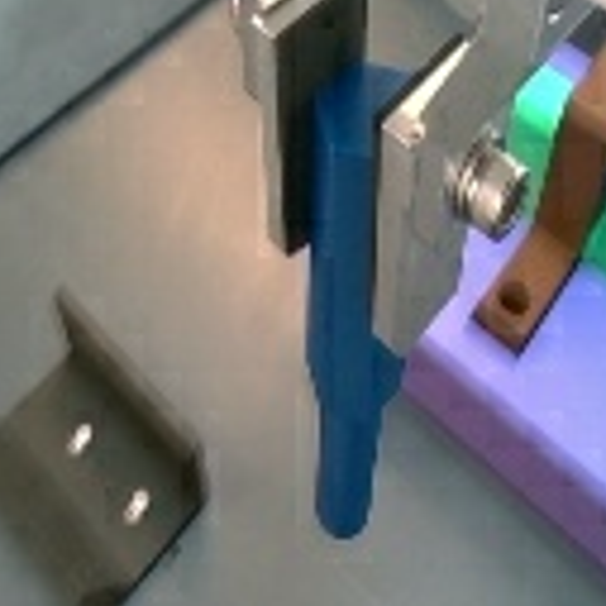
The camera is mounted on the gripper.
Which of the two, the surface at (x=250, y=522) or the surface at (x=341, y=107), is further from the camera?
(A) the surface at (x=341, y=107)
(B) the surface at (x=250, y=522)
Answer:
B
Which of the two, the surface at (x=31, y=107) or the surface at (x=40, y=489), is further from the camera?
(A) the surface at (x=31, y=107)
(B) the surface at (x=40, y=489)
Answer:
A
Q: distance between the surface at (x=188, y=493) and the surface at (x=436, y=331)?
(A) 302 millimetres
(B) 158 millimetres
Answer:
B
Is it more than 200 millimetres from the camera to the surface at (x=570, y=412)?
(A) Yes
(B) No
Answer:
A
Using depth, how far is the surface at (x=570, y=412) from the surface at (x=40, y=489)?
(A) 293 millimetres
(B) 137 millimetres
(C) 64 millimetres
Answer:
A
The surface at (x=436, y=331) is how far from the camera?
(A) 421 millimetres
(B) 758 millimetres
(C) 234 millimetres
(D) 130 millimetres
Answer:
A
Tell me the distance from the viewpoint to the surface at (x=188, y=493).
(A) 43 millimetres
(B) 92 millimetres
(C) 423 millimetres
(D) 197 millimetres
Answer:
C
